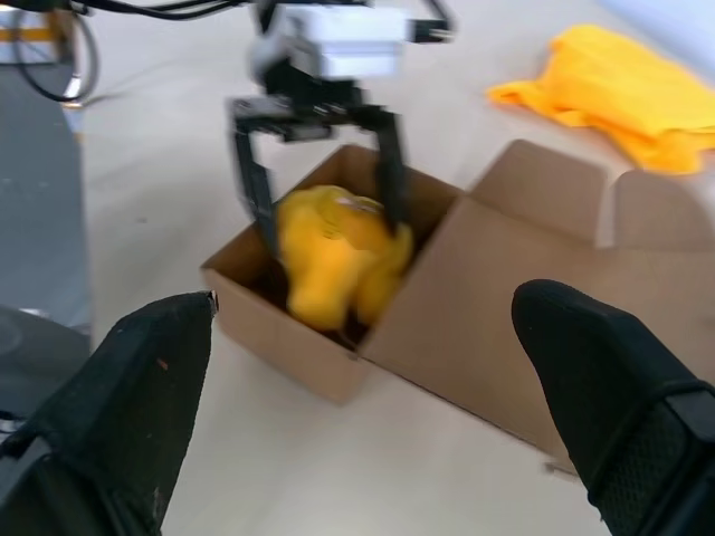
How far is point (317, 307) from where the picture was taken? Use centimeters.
22.4 cm.
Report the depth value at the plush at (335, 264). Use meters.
0.226 m.
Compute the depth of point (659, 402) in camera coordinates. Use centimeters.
5.9 cm.
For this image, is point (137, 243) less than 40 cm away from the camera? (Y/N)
Y.
